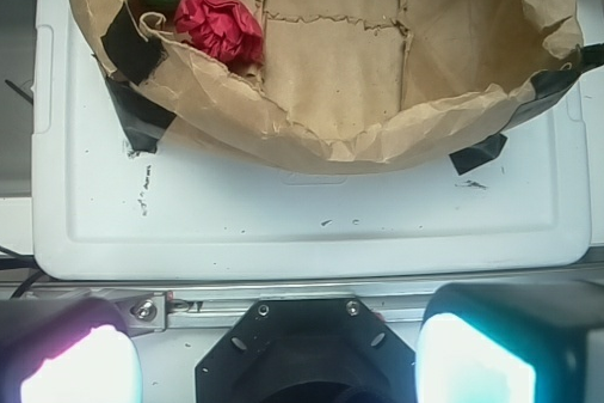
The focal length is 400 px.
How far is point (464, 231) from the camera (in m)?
0.302
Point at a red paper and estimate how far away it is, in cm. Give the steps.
Position in the image: (221, 24)
Opposite edges: (180, 4), (262, 48)
Apparent span = sqrt((262 - 180)**2 + (48 - 4)**2) = 93 px
Actual span ~ 6.2 cm
Distance = focal length * actual span / apparent span = 400 * 6.2 / 93 = 26.7 cm
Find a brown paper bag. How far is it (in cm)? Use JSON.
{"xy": [412, 30], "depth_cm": 29.4}
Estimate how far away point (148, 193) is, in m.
0.308
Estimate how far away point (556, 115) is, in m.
0.307
